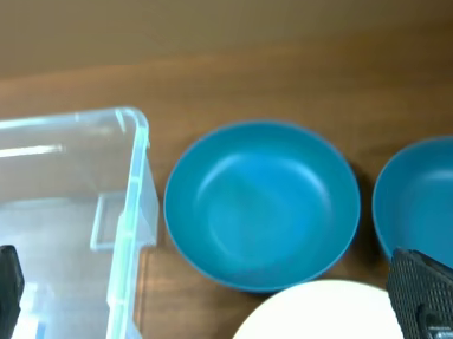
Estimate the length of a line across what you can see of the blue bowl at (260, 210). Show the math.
Physical size ≈ 19.7 cm
Edge pixels: (172, 235), (353, 175)
Size in the image = √((353 - 172)² + (235 - 175)²) = 191 px
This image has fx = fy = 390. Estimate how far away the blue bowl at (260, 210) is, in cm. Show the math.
Depth = focal length · physical size / size in the image = 390 · 19.7 / 191 = 40.2 cm
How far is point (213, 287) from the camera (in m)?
0.388
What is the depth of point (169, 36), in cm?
61.6
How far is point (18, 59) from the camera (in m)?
0.632
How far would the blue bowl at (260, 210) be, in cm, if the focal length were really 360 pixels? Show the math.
Depth = focal length · physical size / size in the image = 360 · 19.7 / 191 = 37.1 cm
